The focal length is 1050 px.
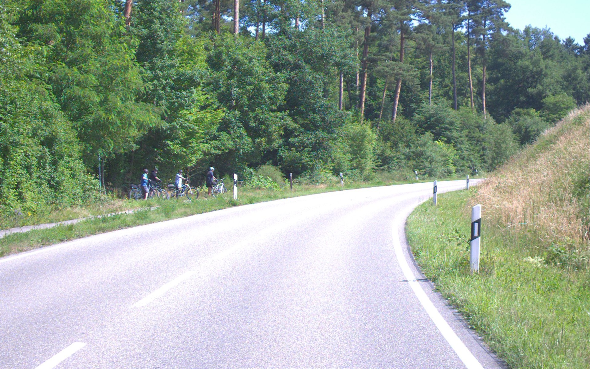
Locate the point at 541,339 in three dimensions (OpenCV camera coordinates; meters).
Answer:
(2.00, 1.27, 8.50)

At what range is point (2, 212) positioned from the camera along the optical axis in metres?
28.2

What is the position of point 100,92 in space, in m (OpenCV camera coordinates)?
(-7.30, -3.32, 39.78)

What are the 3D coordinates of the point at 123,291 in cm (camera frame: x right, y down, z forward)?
(-199, 129, 1236)

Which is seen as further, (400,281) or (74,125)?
(74,125)

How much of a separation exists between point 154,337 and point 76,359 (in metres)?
1.17

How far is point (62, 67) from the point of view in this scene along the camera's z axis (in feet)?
136

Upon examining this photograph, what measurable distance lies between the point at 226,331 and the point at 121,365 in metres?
1.82

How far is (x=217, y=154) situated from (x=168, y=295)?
53396mm

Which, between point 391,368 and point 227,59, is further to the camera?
point 227,59

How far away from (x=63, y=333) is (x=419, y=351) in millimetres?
3131

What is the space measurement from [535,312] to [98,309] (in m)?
4.42

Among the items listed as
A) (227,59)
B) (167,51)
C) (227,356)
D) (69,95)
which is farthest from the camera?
(227,59)

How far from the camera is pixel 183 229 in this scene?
940 inches

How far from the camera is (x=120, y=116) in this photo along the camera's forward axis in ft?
131

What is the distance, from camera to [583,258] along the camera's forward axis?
15.3 m

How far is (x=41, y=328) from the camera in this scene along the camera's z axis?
9617 mm

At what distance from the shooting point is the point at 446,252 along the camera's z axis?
56.3 ft

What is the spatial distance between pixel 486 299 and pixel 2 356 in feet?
16.7

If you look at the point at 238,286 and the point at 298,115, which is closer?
the point at 238,286

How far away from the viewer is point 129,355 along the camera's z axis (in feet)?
27.3

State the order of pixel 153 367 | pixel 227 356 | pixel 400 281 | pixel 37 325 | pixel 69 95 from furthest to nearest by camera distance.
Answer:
pixel 69 95 → pixel 400 281 → pixel 37 325 → pixel 227 356 → pixel 153 367

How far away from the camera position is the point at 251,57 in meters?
68.0
